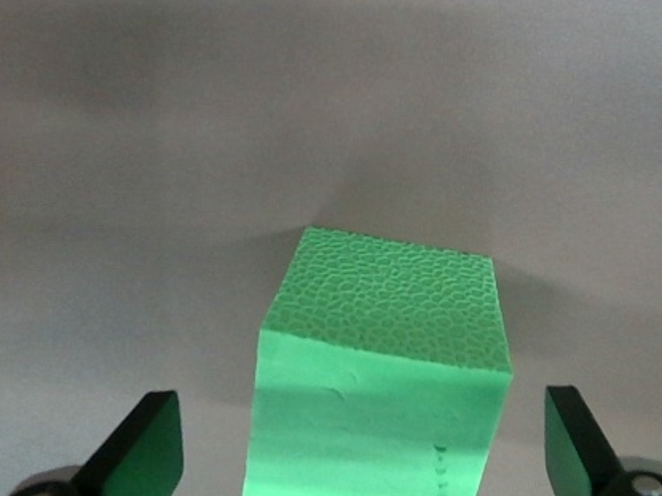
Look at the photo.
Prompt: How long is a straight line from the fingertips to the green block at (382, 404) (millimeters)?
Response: 20 mm

